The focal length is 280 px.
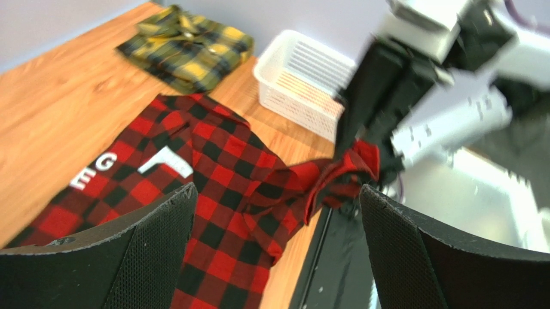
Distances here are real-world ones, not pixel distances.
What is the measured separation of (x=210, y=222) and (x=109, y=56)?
487 mm

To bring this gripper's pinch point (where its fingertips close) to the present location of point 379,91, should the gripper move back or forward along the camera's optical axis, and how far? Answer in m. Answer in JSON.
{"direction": "forward", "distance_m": 0.106}

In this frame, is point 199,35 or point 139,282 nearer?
point 139,282

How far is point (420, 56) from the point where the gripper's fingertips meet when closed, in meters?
0.190

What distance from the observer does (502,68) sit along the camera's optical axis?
35.3 centimetres

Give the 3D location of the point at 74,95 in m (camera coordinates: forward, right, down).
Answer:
(0.580, -0.429, -0.131)

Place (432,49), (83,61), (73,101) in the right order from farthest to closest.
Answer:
(83,61) → (73,101) → (432,49)

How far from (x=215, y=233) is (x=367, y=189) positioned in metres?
0.419

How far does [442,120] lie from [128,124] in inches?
24.29

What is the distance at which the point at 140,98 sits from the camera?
24.69 inches

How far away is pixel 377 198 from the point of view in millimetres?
123

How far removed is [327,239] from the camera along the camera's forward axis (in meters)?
0.570

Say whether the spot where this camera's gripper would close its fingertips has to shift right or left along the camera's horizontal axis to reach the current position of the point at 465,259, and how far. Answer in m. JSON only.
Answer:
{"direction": "right", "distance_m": 0.044}

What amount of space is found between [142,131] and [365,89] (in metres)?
0.475

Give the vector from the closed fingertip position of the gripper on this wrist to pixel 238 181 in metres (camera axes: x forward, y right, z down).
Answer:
(0.430, -0.083, 0.032)

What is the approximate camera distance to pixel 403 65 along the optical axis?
0.795ft

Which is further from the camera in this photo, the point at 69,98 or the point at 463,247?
the point at 69,98

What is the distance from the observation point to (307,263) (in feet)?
1.735

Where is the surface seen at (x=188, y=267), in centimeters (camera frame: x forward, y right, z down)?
(45.9, -15.0, 18.3)

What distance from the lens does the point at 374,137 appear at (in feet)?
0.885

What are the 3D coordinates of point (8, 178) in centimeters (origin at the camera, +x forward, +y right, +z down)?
(45.2, -44.3, 3.5)

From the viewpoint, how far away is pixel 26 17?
550 millimetres

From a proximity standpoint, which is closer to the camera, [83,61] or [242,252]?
[242,252]

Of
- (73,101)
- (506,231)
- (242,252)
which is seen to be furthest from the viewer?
(506,231)

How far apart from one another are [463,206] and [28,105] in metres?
1.036

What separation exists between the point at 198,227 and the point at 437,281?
474 millimetres

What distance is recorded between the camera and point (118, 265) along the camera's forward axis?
0.077m
